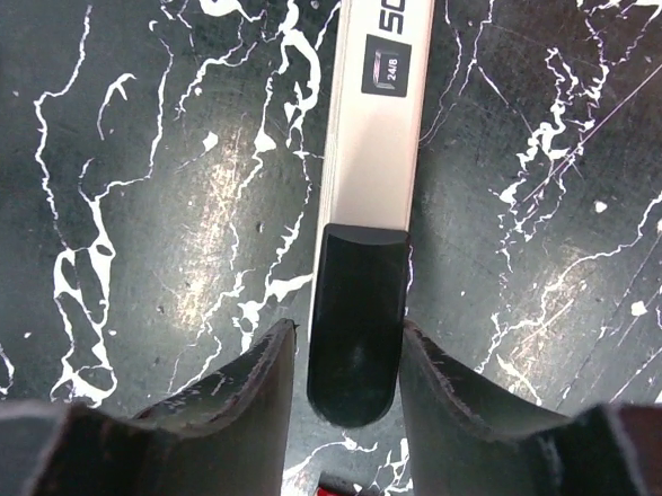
> Would a 2 centimetres advance of the TCP along its approach vector fall short of the dark label at (387, 59)?
yes
> Horizontal alignment with the dark label at (387, 59) requires moving which way, left or right?
right
